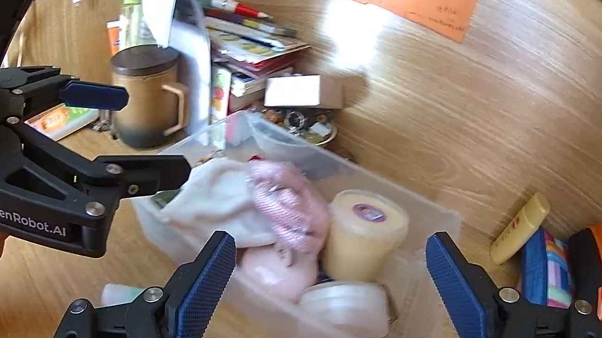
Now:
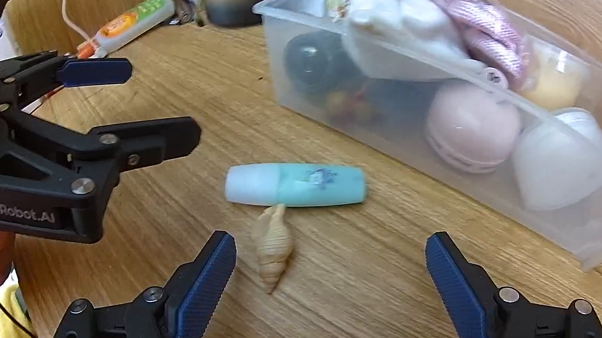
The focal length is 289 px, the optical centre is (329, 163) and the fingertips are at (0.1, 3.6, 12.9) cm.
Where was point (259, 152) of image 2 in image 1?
[127, 273]
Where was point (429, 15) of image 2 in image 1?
[231, 201]
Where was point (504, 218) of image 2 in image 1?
out of view
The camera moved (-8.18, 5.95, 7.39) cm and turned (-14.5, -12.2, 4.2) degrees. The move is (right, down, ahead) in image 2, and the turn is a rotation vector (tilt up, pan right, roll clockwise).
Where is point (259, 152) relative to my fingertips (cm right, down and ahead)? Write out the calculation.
In image 1: (127, 273)
Lens distortion: too large to triangulate
Depth by eye ≈ 17.3 cm
Right of the camera = (x − centre x) × depth ÷ focal length = (259 − 329) × 17.3 ÷ 289 = -4.2 cm
Down from the camera = (y − centre y) × depth ÷ focal length = (152 − 163) × 17.3 ÷ 289 = -0.7 cm
From the fingertips = (right, down, depth) − fingertips = (-4.2, -0.7, 17.3) − (0.1, 3.6, 12.9) = (-4.3, -4.3, 4.4) cm
Between the fingers? no
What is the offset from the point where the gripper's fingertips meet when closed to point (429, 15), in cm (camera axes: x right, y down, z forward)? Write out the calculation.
In image 1: (231, 201)
Lens distortion: too large to triangulate
Depth by eye ≈ 13.8 cm
Right of the camera ≈ 5.6 cm
Down from the camera ≈ -8.2 cm
From the fingertips = (right, down, depth) − fingertips = (5.6, -8.2, 13.8) − (0.1, 3.6, 12.9) = (5.5, -11.8, 0.9) cm
Between the fingers? no
